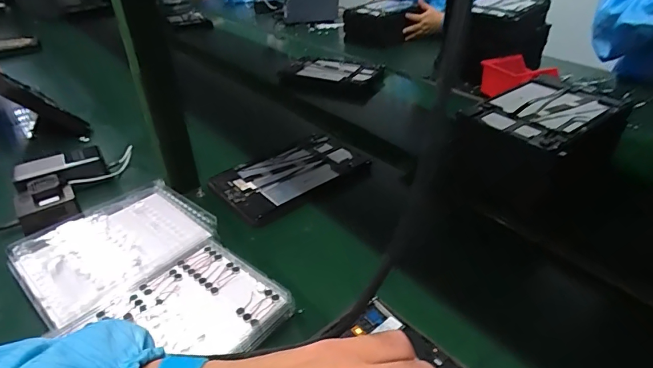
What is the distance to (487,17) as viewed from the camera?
987mm

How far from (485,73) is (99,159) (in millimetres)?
815

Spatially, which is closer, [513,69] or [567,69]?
[513,69]

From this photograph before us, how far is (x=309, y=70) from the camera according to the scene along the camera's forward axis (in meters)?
1.16

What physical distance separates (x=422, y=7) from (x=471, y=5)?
405 mm

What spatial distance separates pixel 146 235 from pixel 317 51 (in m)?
0.92

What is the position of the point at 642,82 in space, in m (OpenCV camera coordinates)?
(0.788, -0.253, 1.053)

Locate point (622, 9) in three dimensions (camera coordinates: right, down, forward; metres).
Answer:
(0.698, -0.411, 0.996)

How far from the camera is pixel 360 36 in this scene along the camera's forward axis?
1.40 metres

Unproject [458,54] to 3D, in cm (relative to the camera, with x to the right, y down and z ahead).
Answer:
(32.5, -32.1, 104.4)

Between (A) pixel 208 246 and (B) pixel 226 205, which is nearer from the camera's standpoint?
(A) pixel 208 246

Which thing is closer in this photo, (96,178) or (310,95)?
(96,178)

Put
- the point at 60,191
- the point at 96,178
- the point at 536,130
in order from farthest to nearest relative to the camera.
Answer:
the point at 96,178 → the point at 60,191 → the point at 536,130

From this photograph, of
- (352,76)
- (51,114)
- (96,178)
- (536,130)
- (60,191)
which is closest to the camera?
(536,130)

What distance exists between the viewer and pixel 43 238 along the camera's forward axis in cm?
57.4

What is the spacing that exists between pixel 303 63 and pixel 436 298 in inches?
30.76

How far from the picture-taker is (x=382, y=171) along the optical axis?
747mm

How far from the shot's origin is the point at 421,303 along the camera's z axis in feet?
2.05

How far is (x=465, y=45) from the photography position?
1.03 meters

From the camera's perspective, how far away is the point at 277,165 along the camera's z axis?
74.8 centimetres

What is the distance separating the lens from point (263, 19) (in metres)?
1.88

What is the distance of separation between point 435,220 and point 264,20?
1527 mm

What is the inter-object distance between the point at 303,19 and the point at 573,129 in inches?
51.12
